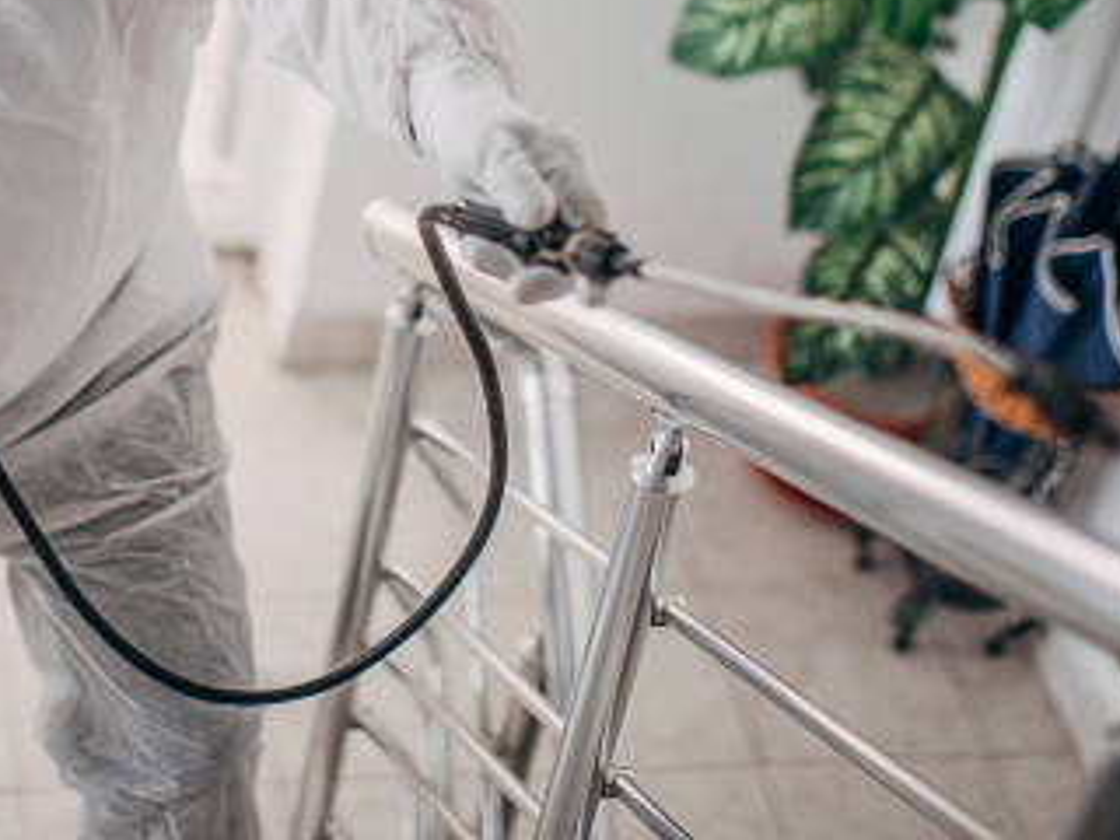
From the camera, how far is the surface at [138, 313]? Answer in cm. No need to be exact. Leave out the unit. 187
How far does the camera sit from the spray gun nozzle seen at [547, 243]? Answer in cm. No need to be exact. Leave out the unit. 139
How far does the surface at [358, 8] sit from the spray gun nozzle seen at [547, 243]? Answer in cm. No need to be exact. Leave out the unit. 22
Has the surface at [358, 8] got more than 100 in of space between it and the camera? no
